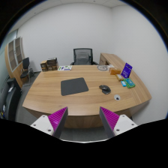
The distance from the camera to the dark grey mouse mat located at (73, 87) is 0.63 meters.
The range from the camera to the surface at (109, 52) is 1.87 meters.
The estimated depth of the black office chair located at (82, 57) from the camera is 1.28 meters.
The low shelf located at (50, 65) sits 0.80 meters from the camera.
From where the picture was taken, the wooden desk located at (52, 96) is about 0.54 meters away.
